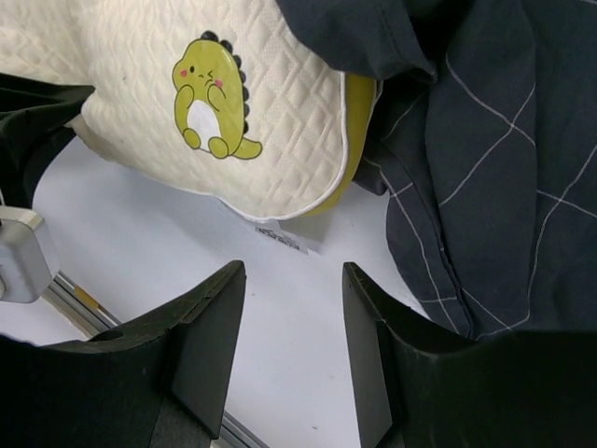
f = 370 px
Question: do i go right to grab the cloth at [469, 246]? Answer in JSON.
Answer: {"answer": true}

Question: Along the approach vector, what's the offset from the TCP to the cloth at [469, 246]? [meters] Answer in JSON.
Answer: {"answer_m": 0.053}

